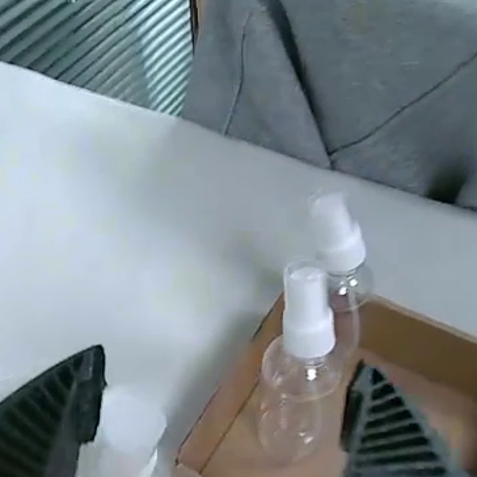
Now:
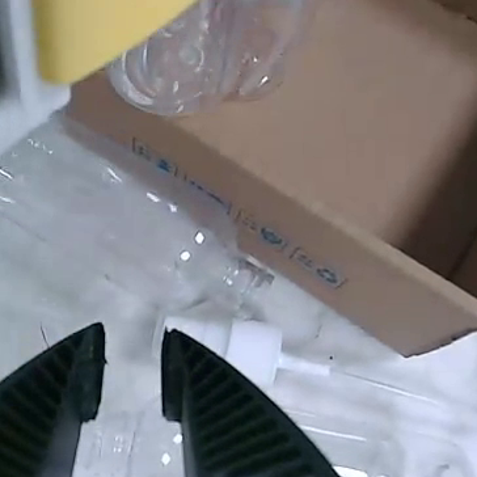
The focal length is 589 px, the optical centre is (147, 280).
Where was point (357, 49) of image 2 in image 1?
hidden
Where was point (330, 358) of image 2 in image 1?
out of view
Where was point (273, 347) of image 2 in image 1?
out of view
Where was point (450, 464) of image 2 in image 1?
out of view
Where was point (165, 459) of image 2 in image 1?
out of view
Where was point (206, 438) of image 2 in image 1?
on the gripper
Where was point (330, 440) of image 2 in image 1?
out of view
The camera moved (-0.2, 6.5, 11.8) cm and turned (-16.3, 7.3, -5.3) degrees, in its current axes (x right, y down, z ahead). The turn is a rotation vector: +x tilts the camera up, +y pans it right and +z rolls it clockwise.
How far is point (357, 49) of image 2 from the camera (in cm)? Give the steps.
Match in image 1: hidden, so can't triangulate
Depth ≈ 25.4 cm
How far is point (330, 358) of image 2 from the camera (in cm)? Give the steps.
Match in image 1: out of view, so can't triangulate
Depth ≈ 21.7 cm
